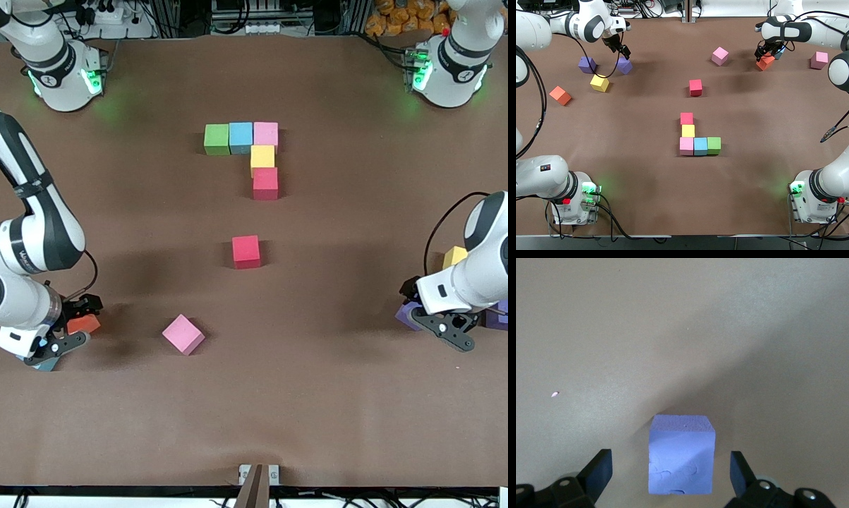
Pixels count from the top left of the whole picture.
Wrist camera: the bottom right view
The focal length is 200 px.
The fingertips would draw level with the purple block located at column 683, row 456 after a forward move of 17 millimetres.
